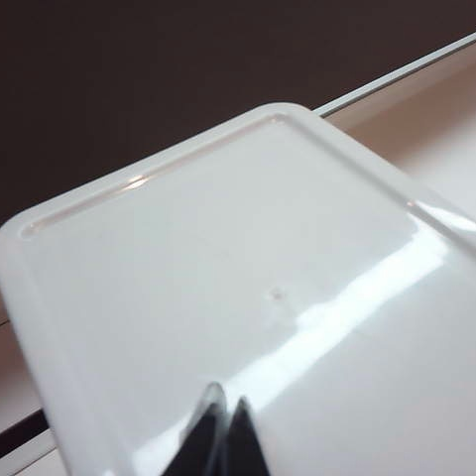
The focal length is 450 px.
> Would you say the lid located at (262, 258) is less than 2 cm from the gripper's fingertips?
No
